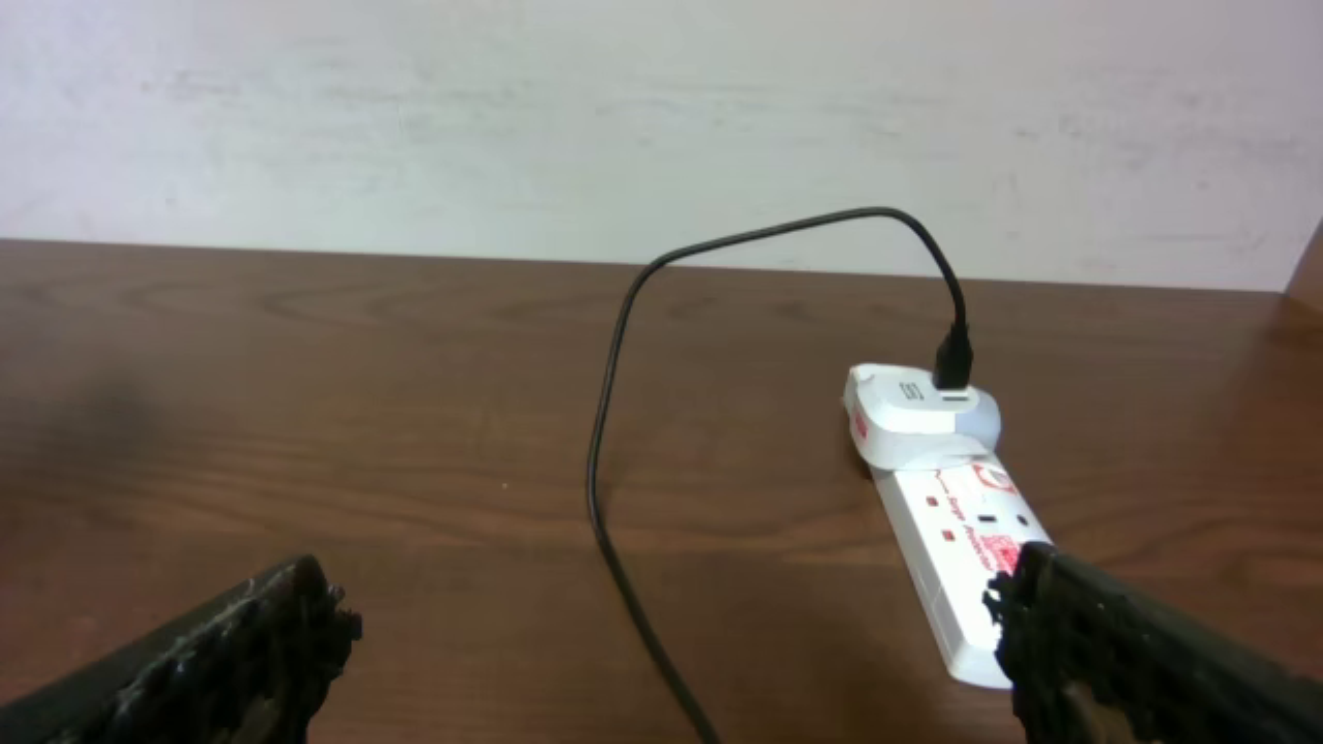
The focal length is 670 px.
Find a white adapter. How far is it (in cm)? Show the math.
Position in the image: (925, 430)
Edges: (897, 541), (1018, 491)
Size in pixels = √((1018 − 897)² + (541 − 491)²) = 131 px
Real size ≈ 6.3 cm
Depth = focal length × real size / size in pixels = 670 × 6.3 / 131 = 32.2 cm
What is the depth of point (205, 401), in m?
0.421
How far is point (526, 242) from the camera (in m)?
0.602
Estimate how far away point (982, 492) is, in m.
0.317
